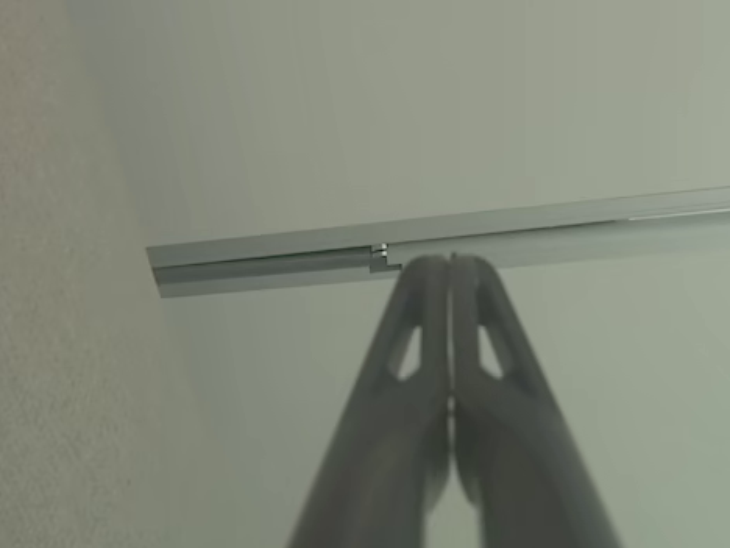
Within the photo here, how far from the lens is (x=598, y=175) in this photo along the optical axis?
2.214 feet

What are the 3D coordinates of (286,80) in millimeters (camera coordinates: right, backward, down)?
(-65, -637, -160)

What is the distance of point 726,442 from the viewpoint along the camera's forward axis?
0.90m

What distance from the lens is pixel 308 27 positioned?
23.96 inches

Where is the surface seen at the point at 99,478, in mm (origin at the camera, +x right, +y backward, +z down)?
(-112, -357, 86)

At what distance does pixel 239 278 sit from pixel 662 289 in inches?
16.20

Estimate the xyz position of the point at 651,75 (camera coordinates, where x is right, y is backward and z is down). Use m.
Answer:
(0.239, -0.612, -0.164)

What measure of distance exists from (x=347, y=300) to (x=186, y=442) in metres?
0.29

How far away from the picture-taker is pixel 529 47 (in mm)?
605

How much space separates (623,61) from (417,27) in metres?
0.17

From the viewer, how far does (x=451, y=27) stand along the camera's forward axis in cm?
59.9

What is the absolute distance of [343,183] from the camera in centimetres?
69.4

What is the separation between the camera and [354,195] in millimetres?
701

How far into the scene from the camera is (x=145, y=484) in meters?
0.41

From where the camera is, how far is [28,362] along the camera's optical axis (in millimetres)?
306

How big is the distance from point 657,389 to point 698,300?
12.4cm

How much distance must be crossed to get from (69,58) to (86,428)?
0.545 ft
